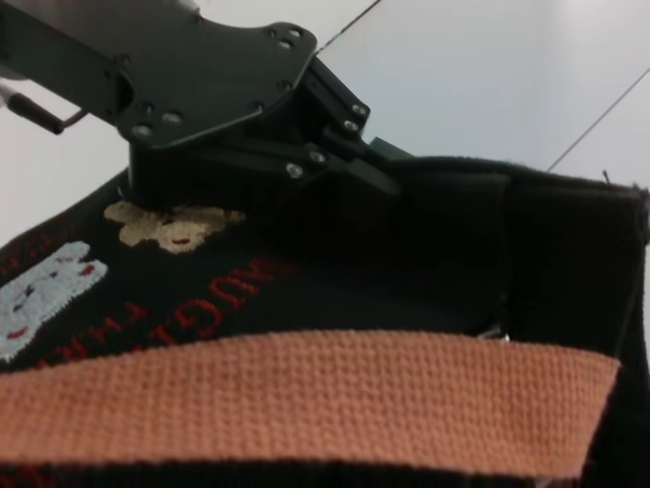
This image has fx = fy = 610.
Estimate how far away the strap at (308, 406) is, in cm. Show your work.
Real size ≈ 2.2 cm
Edges: (306, 459), (311, 331)
Size in pixels = sqrt((311 - 306)^2 + (459 - 331)^2) = 128 px
Distance = focal length * real size / size in pixels = 610 * 2.2 / 128 = 10.5 cm
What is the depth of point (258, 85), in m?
0.187
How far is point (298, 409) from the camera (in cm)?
9.8
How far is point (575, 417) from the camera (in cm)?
11.8
